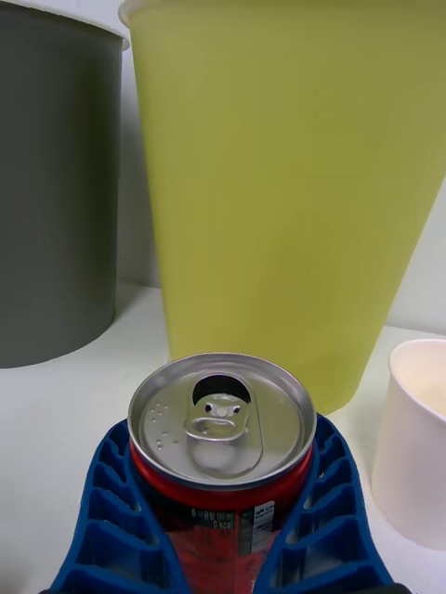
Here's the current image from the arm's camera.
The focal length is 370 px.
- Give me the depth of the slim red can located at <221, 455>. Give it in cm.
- 9.4 cm.
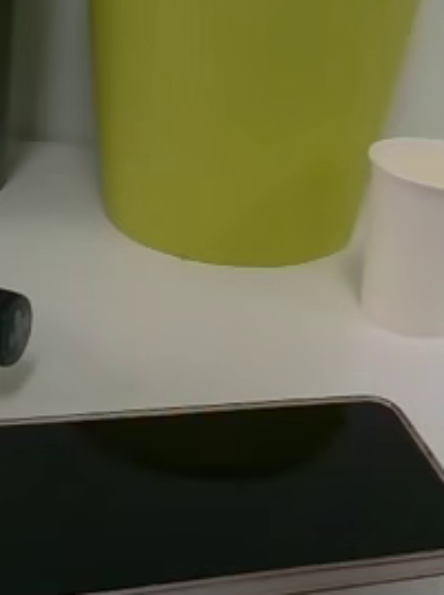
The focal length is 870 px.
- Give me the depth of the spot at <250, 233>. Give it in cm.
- 47.9 cm.
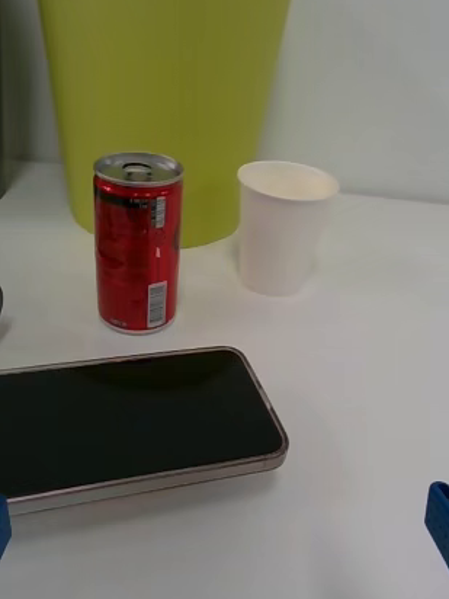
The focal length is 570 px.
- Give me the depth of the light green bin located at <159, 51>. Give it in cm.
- 38.7 cm.
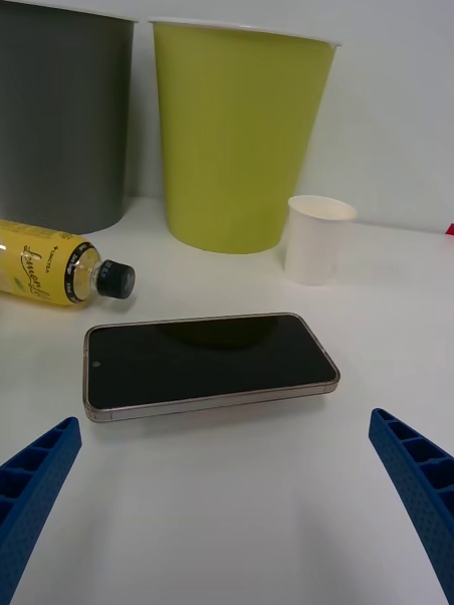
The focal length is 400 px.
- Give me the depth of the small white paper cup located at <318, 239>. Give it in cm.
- 40.0 cm.
